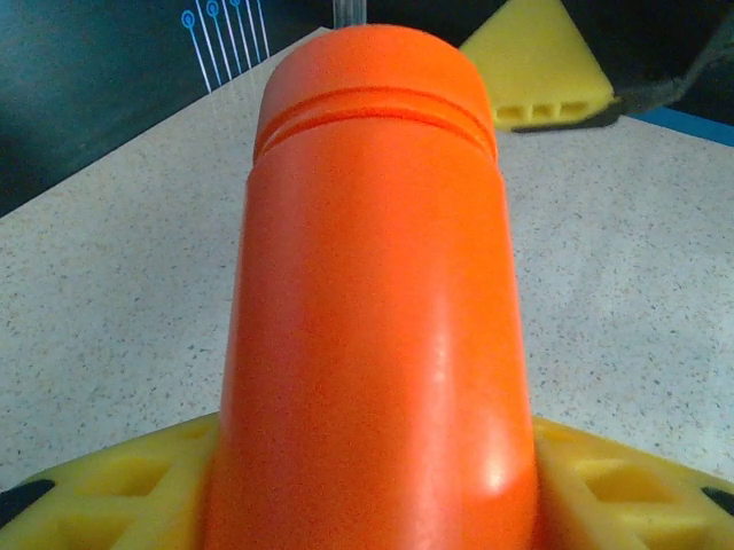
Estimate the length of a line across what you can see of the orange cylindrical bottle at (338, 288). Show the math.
Physical size: about 4.4 cm
Opposite edges: (236, 288), (515, 288)
Apparent size = 515 - 236 = 279 px
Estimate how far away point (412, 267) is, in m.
0.062
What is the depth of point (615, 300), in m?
0.354
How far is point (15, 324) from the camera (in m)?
0.340
